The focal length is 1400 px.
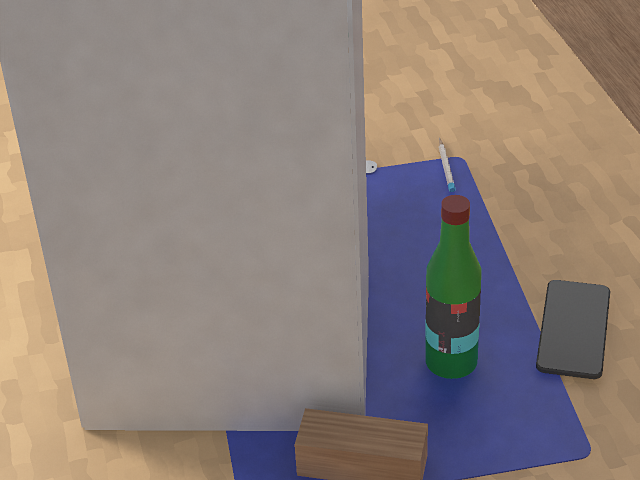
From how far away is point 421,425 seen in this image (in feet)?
4.837

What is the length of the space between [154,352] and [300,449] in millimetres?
184

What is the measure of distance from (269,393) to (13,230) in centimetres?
50.8

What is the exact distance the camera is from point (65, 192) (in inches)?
52.66

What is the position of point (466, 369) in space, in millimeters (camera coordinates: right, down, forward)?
(166, 147, 1589)

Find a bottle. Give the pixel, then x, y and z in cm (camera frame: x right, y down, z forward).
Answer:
(453,295), at (14.4, 6.0, 151.0)

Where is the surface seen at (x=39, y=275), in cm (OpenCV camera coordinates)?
(-35.2, 4.5, 176.2)

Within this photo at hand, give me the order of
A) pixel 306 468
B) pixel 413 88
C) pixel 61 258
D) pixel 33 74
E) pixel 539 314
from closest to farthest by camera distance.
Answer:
1. pixel 33 74
2. pixel 61 258
3. pixel 306 468
4. pixel 539 314
5. pixel 413 88

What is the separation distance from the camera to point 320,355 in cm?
146.5

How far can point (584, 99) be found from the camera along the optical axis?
6.580 ft

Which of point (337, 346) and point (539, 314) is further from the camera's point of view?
point (539, 314)

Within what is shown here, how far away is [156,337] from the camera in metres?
1.458

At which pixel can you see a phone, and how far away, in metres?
(573, 329), 1.634 metres

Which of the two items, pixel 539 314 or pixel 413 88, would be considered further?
pixel 413 88

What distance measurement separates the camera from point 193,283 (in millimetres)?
1407

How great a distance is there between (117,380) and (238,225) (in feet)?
0.855

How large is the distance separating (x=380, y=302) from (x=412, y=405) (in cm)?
17.3

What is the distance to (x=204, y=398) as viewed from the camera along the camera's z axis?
1.515 meters

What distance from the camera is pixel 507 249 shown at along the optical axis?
5.784ft
